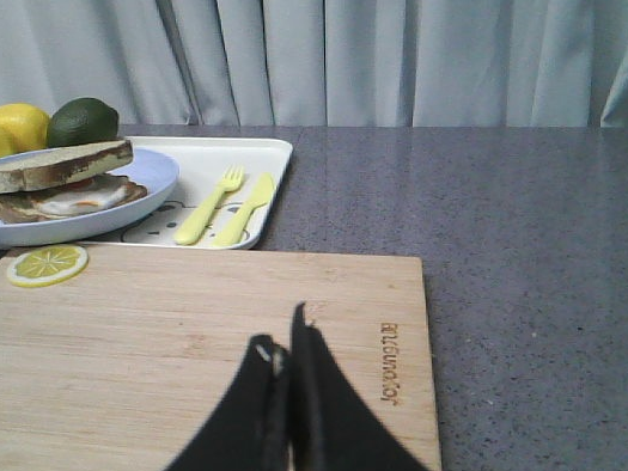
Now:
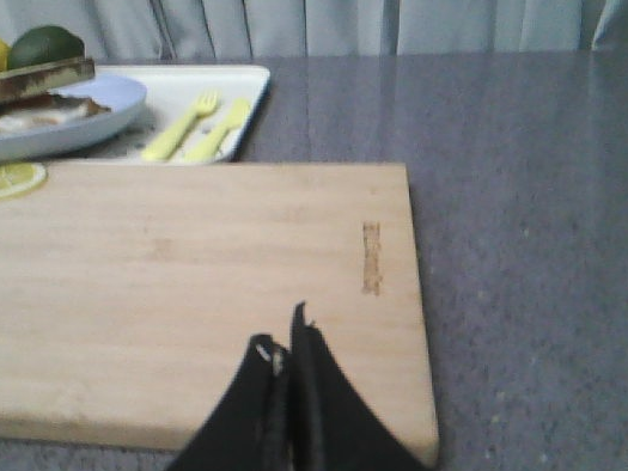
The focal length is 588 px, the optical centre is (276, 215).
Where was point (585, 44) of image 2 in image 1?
[594, 122]
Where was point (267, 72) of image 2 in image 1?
[289, 145]
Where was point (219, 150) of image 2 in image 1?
[245, 231]
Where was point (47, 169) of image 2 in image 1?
[88, 252]
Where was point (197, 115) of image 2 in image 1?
[225, 191]
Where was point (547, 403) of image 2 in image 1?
out of view
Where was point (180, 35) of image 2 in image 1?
[207, 103]
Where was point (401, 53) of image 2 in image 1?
[416, 125]
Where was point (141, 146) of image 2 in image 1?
[173, 225]
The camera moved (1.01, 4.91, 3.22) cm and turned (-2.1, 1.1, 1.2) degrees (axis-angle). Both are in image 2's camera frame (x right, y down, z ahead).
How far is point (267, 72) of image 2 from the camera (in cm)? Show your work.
In image 1: (289, 145)
Lens distortion: small
Without the rotation = (289, 145) rotated by (2.1, -1.1, -1.2) degrees = (276, 123)
Disparity in y = 123 - 72 = 51 px
Pixels from centre = 123 - 215 = -92 px
Depth = (focal length * move down - pixels from centre * move ahead) / disparity = (588 * 4.91 - (-92) * 3.22) / 51 = (2887.08 - (-296.24)) / 51 = 3183.32 / 51 = 62.4 cm
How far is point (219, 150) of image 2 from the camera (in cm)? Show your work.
In image 1: (245, 231)
Lens distortion: small
Without the rotation = (245, 231) rotated by (2.1, -1.1, -1.2) degrees = (234, 210)
Disparity in y = 210 - 150 = 60 px
Pixels from centre = 210 - 215 = -5 px
Depth = (focal length * move down - pixels from centre * move ahead) / disparity = (588 * 4.91 - (-5) * 3.22) / 60 = (2887.08 - (-16.1)) / 60 = 2903.18 / 60 = 48.4 cm
